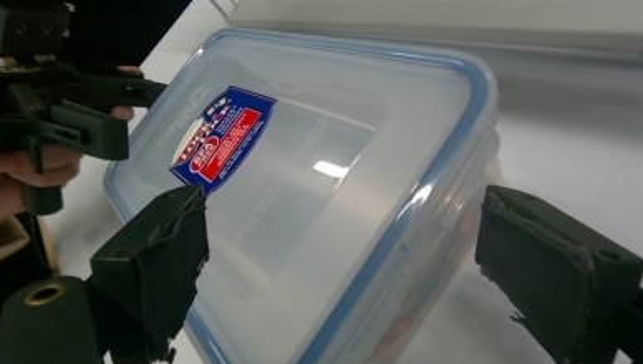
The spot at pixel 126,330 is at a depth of 6 cm.
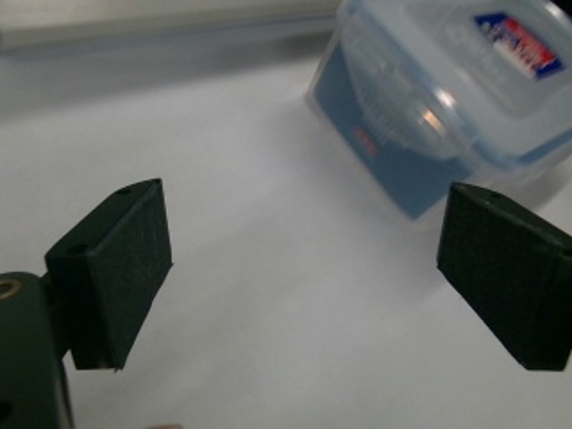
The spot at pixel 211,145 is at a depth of 19 cm.
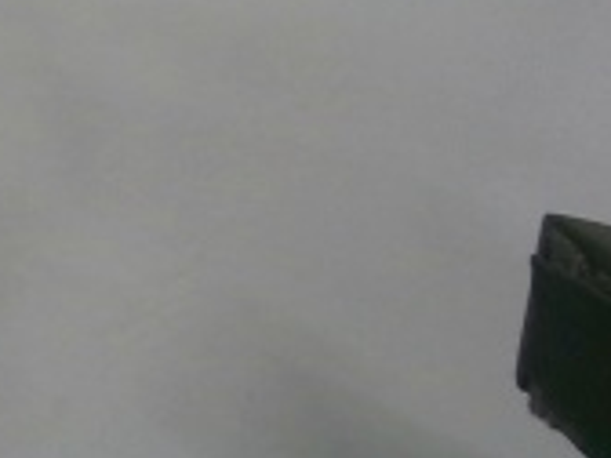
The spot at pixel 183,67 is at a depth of 18 cm.
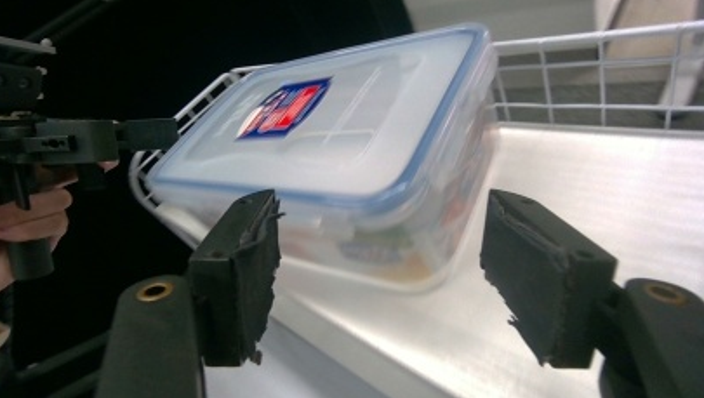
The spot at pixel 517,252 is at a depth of 8 cm.
